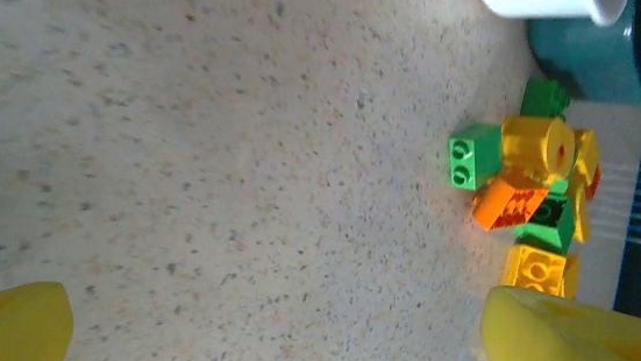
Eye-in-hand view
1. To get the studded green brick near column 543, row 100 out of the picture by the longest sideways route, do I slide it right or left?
left
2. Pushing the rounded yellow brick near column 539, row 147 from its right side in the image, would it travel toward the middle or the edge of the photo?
the middle
